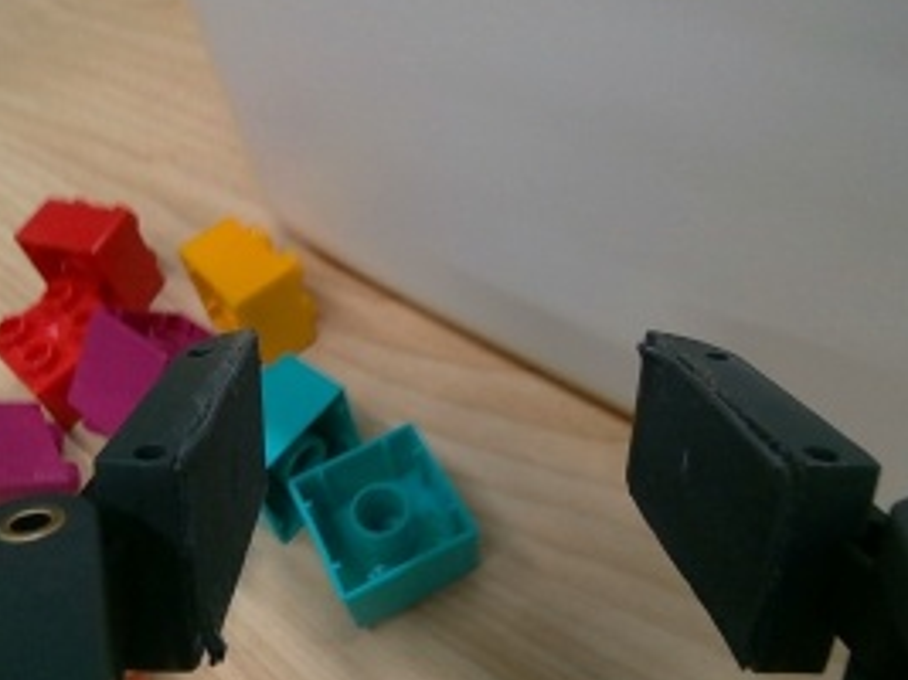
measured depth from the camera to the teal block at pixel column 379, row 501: 163 millimeters
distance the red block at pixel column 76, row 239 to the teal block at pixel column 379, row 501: 124 millimeters
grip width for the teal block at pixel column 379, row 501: 32 millimeters
